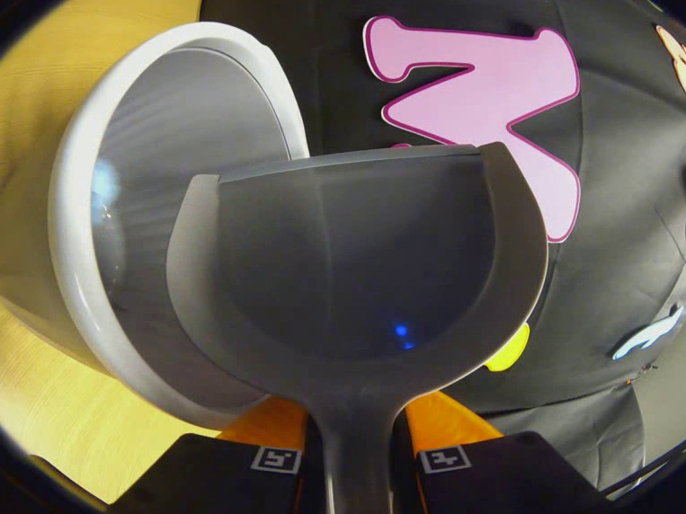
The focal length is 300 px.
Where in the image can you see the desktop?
[2, 144]

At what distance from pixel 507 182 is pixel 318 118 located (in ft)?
1.153

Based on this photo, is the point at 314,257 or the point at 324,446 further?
the point at 314,257

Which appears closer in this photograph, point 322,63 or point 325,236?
point 325,236

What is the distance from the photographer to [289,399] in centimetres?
10.4

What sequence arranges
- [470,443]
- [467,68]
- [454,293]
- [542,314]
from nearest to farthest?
[470,443] → [454,293] → [467,68] → [542,314]

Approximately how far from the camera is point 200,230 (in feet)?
0.508

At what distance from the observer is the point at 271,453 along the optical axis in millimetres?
63

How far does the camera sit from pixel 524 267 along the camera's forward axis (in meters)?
0.120

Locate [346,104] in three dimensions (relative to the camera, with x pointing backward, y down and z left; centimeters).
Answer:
(-37.6, -25.9, -0.3)

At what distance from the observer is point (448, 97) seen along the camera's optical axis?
332mm

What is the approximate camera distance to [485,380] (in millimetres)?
586

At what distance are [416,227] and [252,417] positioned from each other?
0.127 m

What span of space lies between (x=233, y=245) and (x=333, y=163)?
0.079 meters

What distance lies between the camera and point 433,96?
337mm

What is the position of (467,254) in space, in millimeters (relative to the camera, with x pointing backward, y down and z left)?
(-141, -1, -66)

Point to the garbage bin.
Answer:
[86,189]

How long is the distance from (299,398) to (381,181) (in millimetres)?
127

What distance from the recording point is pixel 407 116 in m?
0.362
